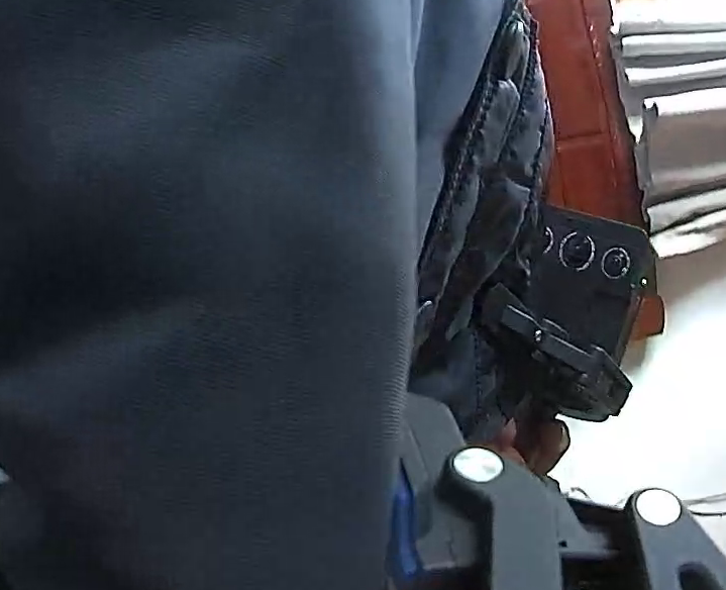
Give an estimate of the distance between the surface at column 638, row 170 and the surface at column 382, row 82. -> Approximately 1458 mm.
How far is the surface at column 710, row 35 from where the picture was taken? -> I'd estimate 1181 mm.
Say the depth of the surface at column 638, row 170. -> I'd say 1352 mm.
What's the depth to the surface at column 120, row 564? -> Maybe 70 mm.
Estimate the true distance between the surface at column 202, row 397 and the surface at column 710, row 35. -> Somewhere around 1508 mm.
